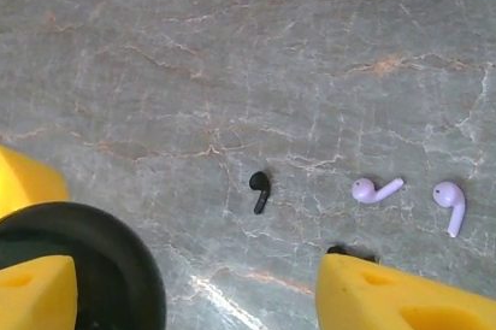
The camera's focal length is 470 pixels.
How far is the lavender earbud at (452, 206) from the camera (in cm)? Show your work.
True size ≈ 2.8 cm
Endpoints: (442, 182), (460, 225)
Apparent size = √((460 - 442)² + (225 - 182)²) = 47 px
Distance from the camera = focal length × true size / apparent size = 470 × 2.8 / 47 = 28.0 cm
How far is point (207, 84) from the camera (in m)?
0.410
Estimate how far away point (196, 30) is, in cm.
42.6
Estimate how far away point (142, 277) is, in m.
0.103
